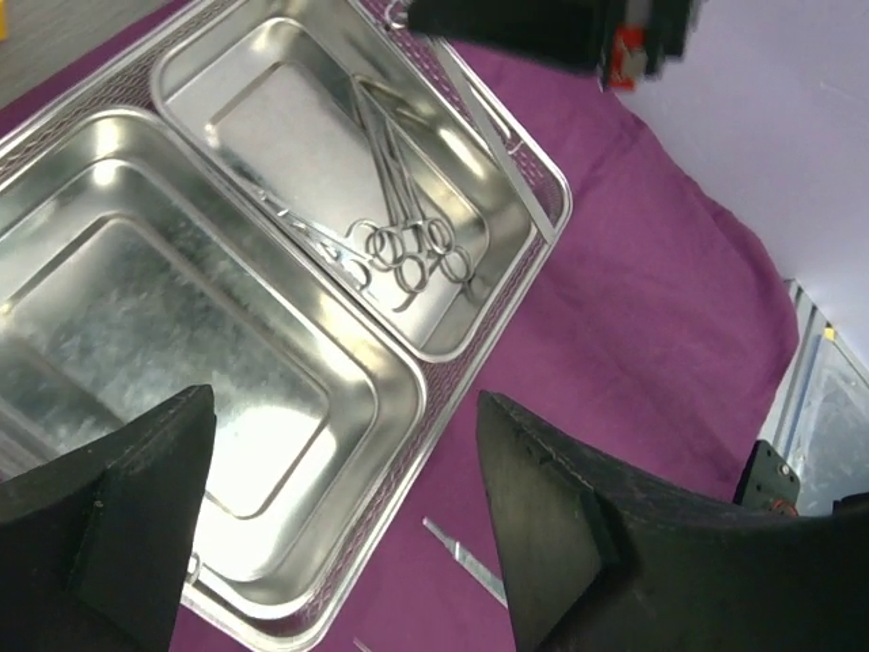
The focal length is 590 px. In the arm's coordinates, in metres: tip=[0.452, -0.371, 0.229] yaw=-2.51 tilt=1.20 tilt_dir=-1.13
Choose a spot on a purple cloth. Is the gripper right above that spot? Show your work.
Purple cloth: at (642, 352)
Where the gripper would land: (192, 452)
Error right in the image ≈ 0.382 m
Error up in the image ≈ 0.099 m
Image right, in the arm's axes = (cos(yaw), sin(yaw)) = (cos(-2.51), sin(-2.51)) = (-0.807, -0.590)
Image up, in the arm's axes = (-sin(yaw), cos(yaw)) = (0.590, -0.807)
Move = error right × image right + error up × image up = 0.382 × (-0.807, -0.590) + 0.099 × (0.590, -0.807) = (-0.250, -0.305) m
New position = tip + move = (0.452, -0.371) + (-0.250, -0.305) = (0.202, -0.676) m
Length of the move = √((-0.250)² + (-0.305)²) = 0.394 m
Lined up (within 0.02 m)? 0.394 ≥ 0.02, so no
